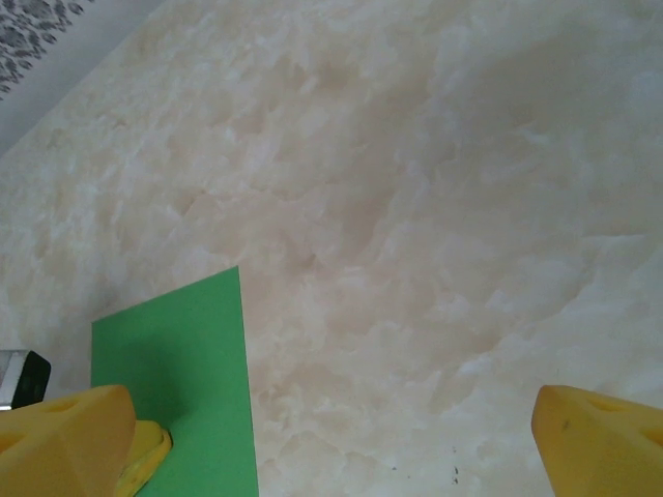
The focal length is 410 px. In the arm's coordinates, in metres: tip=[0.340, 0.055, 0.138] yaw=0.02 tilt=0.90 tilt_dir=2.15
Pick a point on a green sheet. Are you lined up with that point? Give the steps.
Green sheet: at (173, 347)
Where the gripper would land if lowered straight down: (478, 384)
Error right in the image ~ -0.230 m
Error up in the image ~ 0.023 m
Image right, in the arm's axes = (cos(yaw), sin(yaw)) = (cos(0.02), sin(0.02)) = (1.000, 0.020)
Image up, in the arm's axes = (-sin(yaw), cos(yaw)) = (-0.020, 1.000)
Move = error right * image right + error up * image up = -0.230 * (1.000, 0.020) + 0.023 * (-0.020, 1.000) = (-0.230, 0.018) m
Target = tip + move = (0.340, 0.055) + (-0.230, 0.018) = (0.110, 0.073) m
Distance to move = sqrt((-0.230)**2 + 0.018**2) = 0.231 m
Lined up (within 0.02 m)? 0.231 >= 0.02, so no
